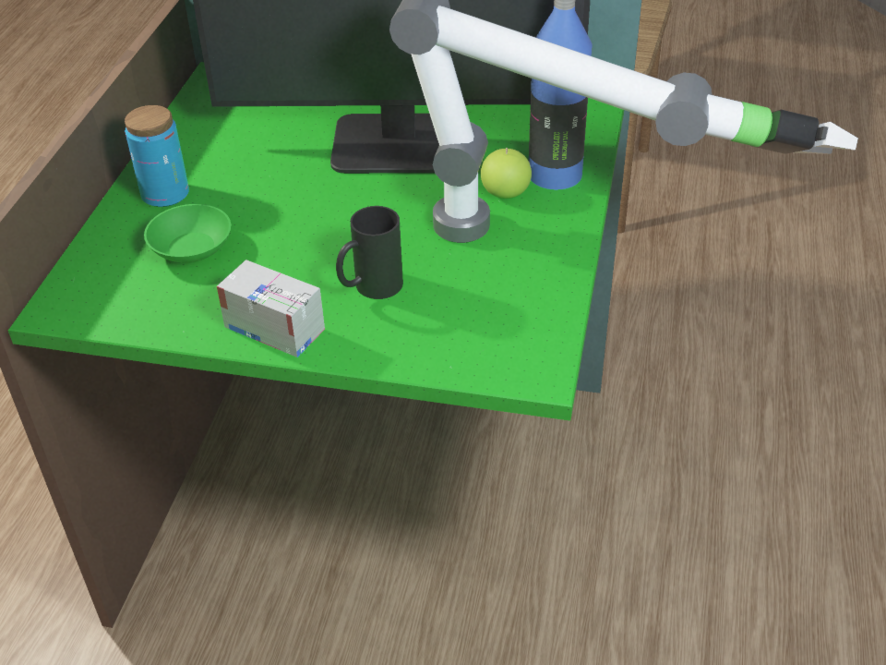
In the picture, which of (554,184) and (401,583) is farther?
(401,583)

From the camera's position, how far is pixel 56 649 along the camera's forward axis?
207.3cm

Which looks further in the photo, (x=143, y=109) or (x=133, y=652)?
(x=133, y=652)

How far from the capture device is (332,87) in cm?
185.6

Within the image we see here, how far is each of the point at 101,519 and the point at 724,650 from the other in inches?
44.39

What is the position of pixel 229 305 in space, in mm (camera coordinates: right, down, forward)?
(-292, -37, 1565)

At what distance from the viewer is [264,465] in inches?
93.97

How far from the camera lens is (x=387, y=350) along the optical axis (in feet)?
5.131

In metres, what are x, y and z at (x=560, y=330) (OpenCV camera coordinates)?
(0.163, -0.003, 1.587)

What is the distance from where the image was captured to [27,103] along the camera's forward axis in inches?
136.22

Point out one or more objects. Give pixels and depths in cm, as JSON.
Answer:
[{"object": "mug", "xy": [374, 253], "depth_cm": 158.6}, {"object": "box", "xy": [271, 308], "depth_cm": 151.8}]

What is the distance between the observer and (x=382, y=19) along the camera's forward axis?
69.82 inches

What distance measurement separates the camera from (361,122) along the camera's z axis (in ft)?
6.460

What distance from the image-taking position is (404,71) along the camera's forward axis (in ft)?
6.017

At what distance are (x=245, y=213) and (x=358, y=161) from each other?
21.4cm

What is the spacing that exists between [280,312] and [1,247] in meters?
0.412

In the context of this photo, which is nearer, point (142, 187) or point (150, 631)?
point (142, 187)

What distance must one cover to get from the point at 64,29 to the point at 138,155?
2.324m
